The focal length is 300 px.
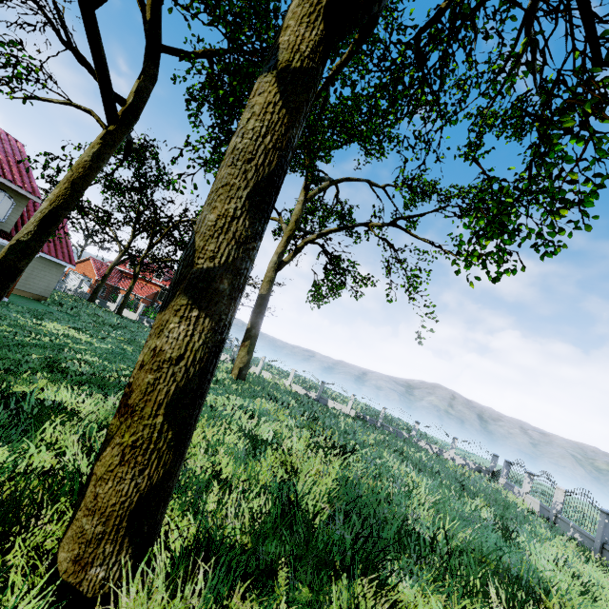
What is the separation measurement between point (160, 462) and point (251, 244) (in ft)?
8.66

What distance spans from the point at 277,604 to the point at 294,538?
134 centimetres

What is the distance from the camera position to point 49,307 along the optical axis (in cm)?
2117

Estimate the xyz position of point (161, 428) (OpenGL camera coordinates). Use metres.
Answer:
(-1.54, -1.34, -3.28)

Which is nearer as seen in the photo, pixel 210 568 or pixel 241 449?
pixel 210 568

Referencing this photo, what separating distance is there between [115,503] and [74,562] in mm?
702

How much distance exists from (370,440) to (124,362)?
14761 mm

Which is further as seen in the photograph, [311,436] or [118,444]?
[311,436]

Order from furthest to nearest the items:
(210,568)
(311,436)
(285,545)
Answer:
(311,436), (285,545), (210,568)

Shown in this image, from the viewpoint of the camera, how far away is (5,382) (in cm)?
688

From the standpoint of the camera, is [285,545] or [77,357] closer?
[285,545]

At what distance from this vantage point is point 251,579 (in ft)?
13.5

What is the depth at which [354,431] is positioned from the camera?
63.4 ft

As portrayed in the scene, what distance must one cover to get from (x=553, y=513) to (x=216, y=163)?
3084 cm

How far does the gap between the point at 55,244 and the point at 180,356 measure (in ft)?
87.2

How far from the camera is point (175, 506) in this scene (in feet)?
15.9

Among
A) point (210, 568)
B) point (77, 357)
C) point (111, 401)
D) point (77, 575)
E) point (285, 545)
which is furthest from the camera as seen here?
point (77, 357)

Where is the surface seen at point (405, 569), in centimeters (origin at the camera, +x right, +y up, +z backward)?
(185, -483, -555)

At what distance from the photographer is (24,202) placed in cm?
1897

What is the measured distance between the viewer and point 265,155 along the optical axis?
3588 mm

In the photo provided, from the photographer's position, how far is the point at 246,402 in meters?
15.3

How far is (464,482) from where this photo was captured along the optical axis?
18484 mm

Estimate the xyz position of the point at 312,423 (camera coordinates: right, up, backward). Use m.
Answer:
(0.43, -6.31, -16.09)
